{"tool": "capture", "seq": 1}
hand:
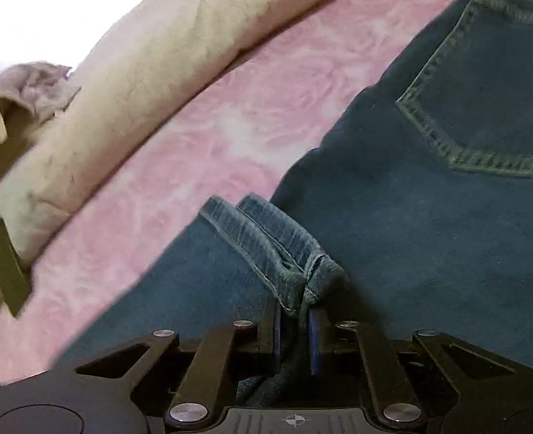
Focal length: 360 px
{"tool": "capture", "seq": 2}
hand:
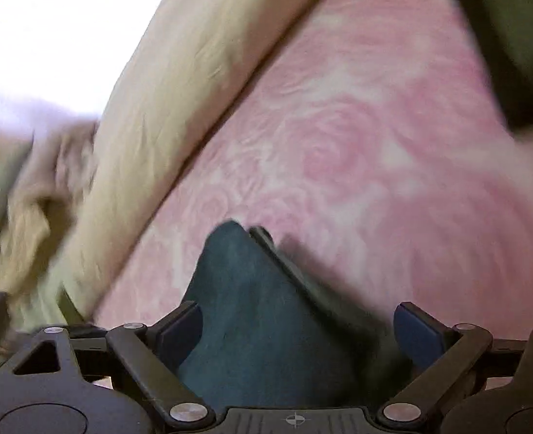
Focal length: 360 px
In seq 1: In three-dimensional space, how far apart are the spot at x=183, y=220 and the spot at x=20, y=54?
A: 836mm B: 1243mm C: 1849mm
C: 1849mm
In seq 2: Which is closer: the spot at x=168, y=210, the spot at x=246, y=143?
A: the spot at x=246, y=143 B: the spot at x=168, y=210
A: the spot at x=246, y=143
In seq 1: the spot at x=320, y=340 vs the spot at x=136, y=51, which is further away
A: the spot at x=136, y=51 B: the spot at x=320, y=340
A: the spot at x=136, y=51
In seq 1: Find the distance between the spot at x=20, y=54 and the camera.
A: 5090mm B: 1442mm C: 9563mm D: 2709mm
B: 1442mm
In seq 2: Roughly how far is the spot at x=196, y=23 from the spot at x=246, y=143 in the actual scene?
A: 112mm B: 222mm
B: 222mm
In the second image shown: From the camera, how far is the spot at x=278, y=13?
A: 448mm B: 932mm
A: 448mm
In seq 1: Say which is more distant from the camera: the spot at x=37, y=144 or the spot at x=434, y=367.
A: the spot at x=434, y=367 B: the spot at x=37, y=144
B: the spot at x=37, y=144
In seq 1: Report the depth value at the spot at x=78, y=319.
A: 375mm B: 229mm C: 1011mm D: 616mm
A: 375mm
